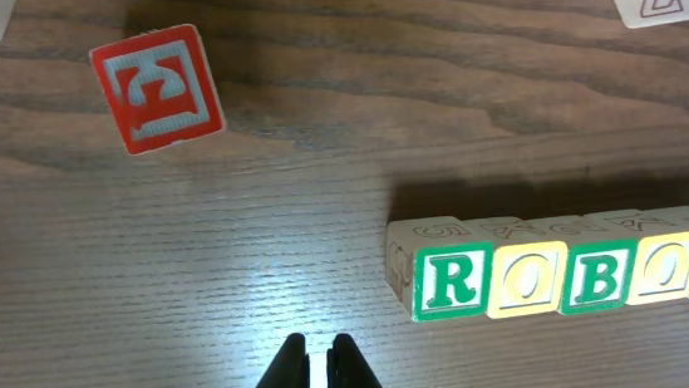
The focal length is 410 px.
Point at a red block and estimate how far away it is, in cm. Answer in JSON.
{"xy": [152, 67], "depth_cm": 11.1}
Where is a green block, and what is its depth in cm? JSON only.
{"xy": [601, 260], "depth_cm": 15.4}
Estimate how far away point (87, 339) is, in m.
0.162
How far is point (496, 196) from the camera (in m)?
0.173
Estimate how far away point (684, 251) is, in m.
0.159
